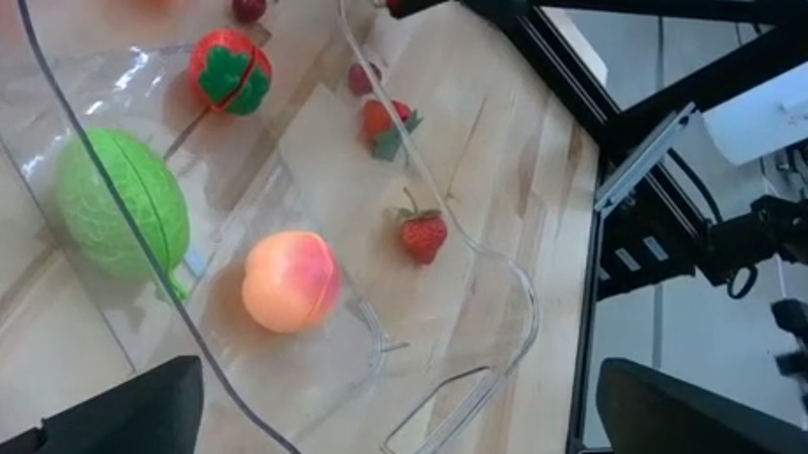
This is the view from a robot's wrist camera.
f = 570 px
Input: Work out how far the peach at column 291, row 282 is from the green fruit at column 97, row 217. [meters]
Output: around 0.09 m
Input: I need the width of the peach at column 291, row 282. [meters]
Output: around 0.05 m
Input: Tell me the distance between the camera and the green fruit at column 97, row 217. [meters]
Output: around 0.23 m
